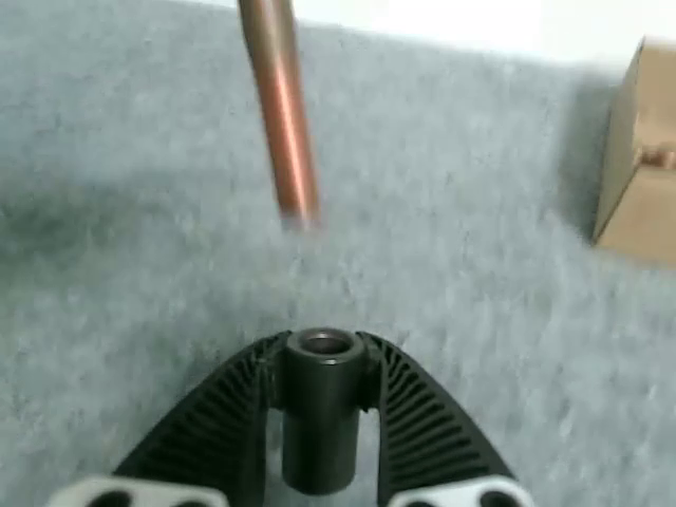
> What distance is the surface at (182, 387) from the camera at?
0.208 m.
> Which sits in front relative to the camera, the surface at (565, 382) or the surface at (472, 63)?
The surface at (565, 382).
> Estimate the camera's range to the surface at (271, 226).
0.276 m.
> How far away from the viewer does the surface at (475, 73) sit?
0.391 m.
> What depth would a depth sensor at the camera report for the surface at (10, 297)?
0.243 m.
